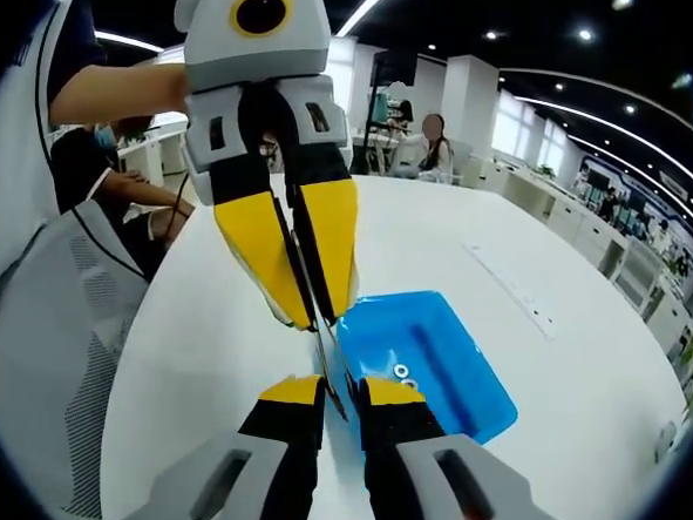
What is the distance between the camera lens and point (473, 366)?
0.194 m

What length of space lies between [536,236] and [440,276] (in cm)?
54.7

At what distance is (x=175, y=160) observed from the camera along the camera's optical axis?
3016 millimetres

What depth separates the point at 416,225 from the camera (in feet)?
1.741

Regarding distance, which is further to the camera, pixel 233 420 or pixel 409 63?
pixel 409 63

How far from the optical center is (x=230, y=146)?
0.085 m

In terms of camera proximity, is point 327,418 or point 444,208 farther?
point 444,208

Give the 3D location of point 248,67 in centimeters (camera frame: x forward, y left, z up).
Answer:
(9.1, 5.0, 9.9)

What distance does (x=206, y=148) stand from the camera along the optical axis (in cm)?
8.3

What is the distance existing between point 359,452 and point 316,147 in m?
0.213

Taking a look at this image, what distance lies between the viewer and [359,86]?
3.548 m

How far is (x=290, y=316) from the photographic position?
0.072m

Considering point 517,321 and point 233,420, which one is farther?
point 517,321

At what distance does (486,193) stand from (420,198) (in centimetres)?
52.0

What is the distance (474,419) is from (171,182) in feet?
12.995

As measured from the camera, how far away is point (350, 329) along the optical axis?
0.248 metres

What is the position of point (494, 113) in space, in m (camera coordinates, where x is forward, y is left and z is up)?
(3.344, -2.685, 2.690)

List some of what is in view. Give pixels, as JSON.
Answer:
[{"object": "tweezers", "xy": [317, 330]}]
